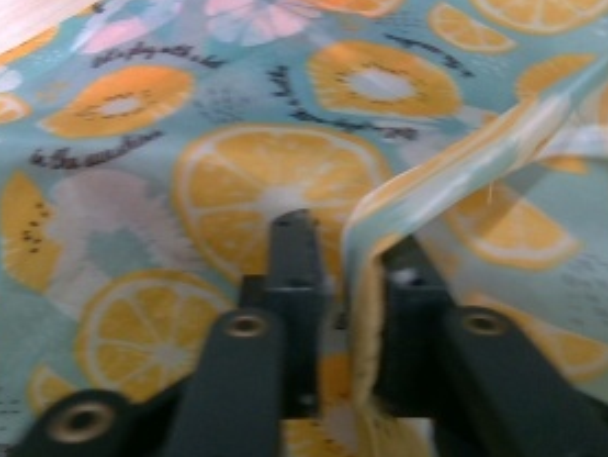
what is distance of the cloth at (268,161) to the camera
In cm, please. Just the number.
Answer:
14.6
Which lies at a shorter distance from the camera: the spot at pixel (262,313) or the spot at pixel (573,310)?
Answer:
spot at pixel (262,313)
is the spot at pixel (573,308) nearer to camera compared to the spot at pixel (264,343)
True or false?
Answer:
False
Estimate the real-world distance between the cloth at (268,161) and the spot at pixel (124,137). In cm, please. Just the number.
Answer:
4.8
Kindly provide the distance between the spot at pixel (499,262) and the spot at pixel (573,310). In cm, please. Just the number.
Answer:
2.2
